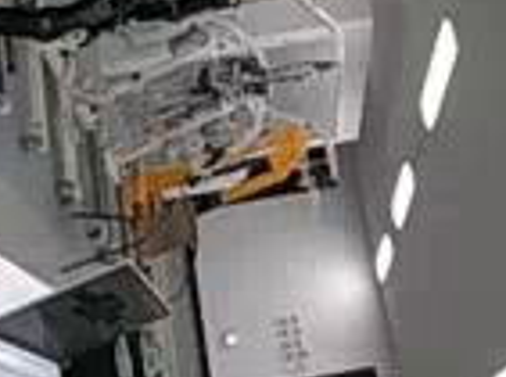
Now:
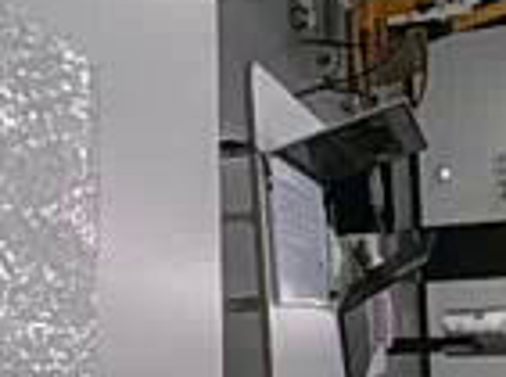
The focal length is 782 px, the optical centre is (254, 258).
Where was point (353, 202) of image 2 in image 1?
out of view
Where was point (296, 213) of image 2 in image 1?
out of view
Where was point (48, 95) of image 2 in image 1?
out of view
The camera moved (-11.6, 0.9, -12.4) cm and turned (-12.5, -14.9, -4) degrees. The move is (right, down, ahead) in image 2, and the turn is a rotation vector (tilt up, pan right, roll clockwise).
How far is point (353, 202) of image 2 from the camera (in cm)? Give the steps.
Match in image 1: out of view, so can't triangulate
Depth ≈ 169.6 cm
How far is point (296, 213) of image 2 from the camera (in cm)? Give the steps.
Match in image 1: out of view, so can't triangulate
Depth ≈ 135.7 cm
